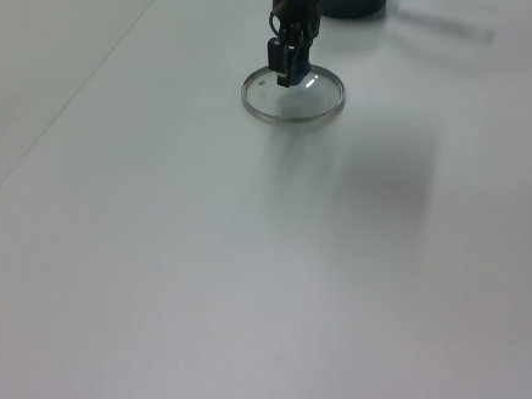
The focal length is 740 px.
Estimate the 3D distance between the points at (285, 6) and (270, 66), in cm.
9.9
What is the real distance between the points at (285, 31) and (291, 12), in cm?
3.6
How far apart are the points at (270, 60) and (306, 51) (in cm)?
10.3
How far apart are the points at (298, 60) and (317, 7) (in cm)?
14.5
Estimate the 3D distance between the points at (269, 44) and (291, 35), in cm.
3.7
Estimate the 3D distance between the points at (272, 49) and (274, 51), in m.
0.005
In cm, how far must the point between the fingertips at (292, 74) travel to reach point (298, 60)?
3.2
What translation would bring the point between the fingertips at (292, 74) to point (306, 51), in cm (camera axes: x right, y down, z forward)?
2.1, -3.7, -0.2
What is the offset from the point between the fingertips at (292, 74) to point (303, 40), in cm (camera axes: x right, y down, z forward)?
1.6, -5.5, -0.9
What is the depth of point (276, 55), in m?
1.116
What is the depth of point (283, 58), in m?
1.111
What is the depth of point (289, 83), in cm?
117.2
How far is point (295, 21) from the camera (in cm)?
109.8
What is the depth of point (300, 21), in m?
1.097
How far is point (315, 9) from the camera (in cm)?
109.3
